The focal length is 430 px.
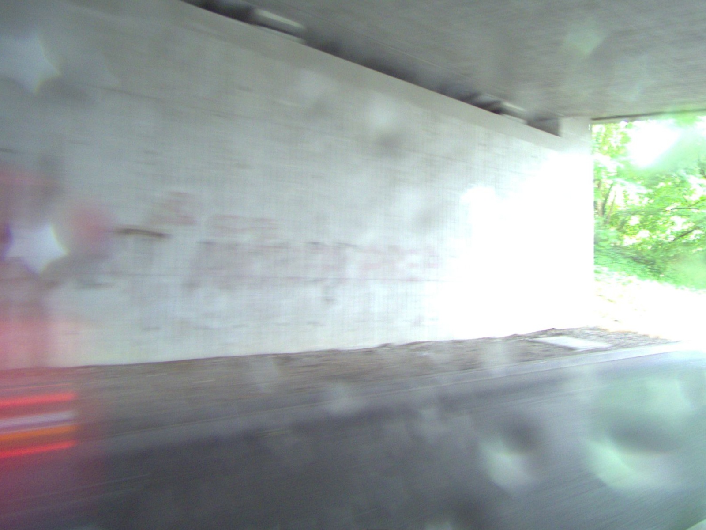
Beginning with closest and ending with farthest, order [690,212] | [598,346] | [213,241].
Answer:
[213,241] < [598,346] < [690,212]

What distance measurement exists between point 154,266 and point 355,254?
6.07 metres

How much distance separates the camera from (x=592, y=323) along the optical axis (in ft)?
33.9

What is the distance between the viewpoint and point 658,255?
17.0 metres

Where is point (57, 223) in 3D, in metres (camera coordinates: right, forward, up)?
(-1.12, 1.73, 0.15)

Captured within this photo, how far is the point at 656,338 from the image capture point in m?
8.25

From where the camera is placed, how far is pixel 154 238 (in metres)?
1.87

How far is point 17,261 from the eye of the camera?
1.63 m

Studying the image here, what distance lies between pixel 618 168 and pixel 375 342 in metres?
11.1

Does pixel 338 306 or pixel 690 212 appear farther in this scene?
pixel 690 212

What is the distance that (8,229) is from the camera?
1.64 m

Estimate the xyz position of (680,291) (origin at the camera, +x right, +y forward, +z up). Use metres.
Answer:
(11.34, 14.33, -0.90)

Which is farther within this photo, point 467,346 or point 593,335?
point 593,335

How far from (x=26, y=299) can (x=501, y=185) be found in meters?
9.25

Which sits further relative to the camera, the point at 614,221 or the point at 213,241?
the point at 614,221

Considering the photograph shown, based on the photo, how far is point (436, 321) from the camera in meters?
8.60

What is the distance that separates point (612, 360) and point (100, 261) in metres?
7.54

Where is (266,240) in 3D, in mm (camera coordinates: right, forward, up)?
(-1383, 7090, 379)

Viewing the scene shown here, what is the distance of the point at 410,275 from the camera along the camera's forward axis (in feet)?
27.4

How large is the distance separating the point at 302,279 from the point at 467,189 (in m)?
4.11

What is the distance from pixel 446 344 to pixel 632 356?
3148 mm

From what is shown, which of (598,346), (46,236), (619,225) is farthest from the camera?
(619,225)

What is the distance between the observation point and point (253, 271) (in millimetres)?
6952
